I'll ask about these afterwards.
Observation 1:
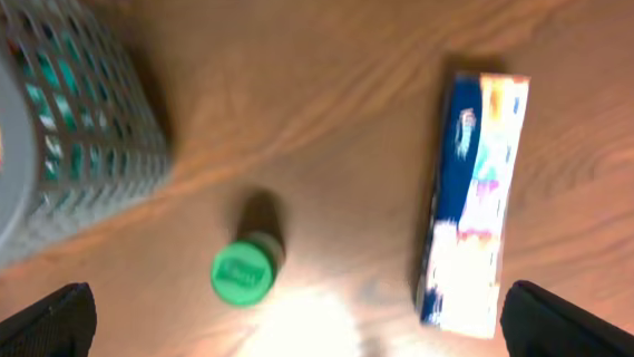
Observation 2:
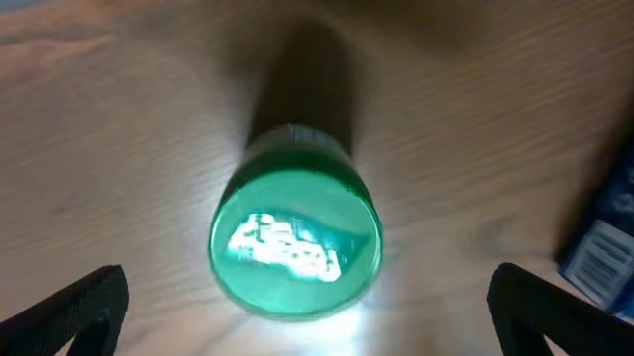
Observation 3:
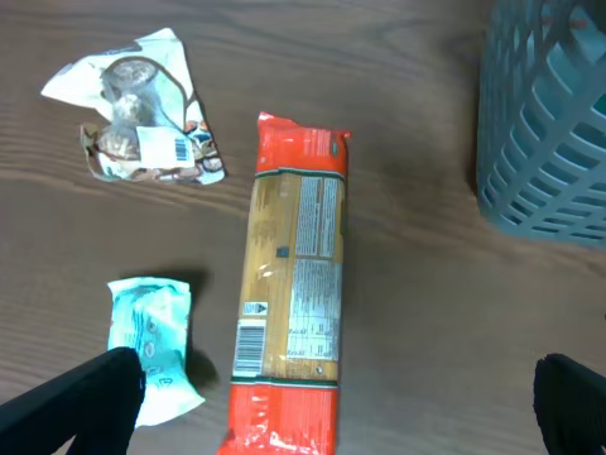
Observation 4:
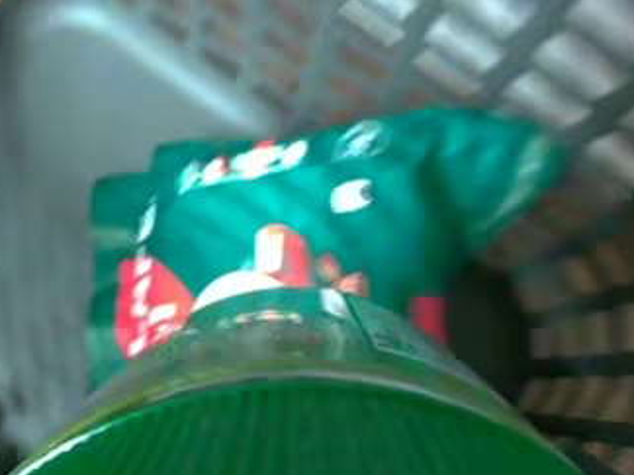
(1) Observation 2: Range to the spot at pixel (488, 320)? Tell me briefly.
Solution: 24.7 cm.
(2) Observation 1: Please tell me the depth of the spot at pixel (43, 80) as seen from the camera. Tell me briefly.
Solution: Roughly 23.0 cm.
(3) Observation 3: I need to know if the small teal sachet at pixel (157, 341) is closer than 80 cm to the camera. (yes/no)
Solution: yes
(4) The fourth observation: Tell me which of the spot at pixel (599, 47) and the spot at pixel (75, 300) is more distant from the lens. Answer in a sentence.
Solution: The spot at pixel (75, 300) is further away.
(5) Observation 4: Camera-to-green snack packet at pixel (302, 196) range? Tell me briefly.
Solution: Somewhere near 24.2 cm.
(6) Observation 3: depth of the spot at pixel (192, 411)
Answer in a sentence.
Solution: It's roughly 34.4 cm from the lens.
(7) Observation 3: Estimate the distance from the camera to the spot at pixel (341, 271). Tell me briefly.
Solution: 35.6 cm or so.
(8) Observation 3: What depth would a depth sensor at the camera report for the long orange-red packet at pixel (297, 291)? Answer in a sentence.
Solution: It's roughly 33.9 cm from the lens.
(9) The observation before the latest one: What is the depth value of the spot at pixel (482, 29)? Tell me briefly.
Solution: 46.7 cm.
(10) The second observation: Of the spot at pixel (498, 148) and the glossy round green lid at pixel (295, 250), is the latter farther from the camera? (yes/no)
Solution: no
